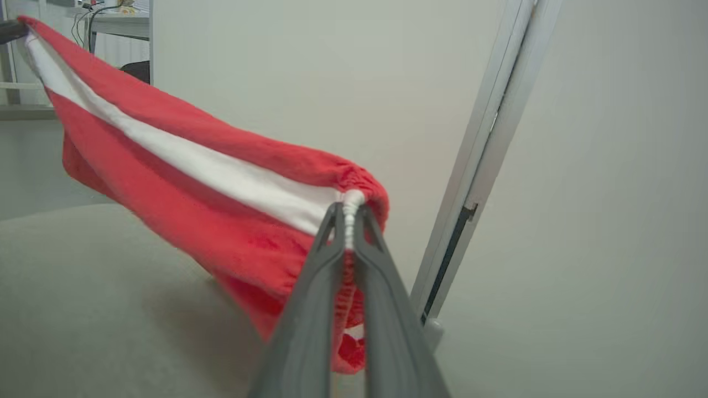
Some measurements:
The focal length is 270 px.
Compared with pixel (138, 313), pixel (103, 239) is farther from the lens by 0.118 m.
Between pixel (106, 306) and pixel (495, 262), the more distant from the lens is pixel (495, 262).
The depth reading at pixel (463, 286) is 0.530 m.
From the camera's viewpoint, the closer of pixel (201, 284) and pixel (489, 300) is pixel (201, 284).
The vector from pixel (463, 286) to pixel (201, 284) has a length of 0.461 m.
